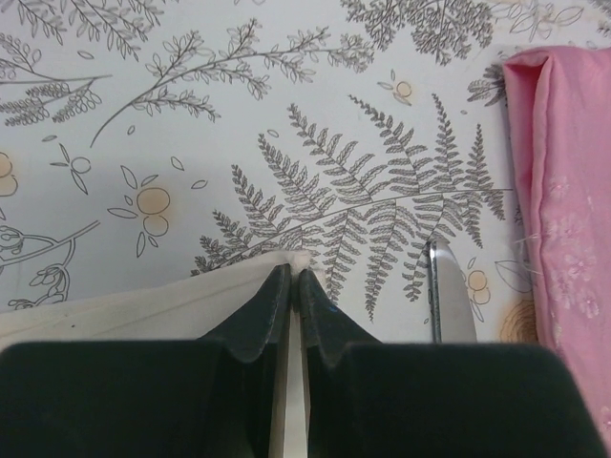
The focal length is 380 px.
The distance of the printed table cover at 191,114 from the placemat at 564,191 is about 17.1 cm.
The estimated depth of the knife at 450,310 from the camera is 17.8 cm.
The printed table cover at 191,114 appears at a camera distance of 15.5 cm.
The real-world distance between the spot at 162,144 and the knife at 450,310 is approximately 15.0 cm.
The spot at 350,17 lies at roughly 17.2 cm from the camera.
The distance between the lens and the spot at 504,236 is 18.8 cm.
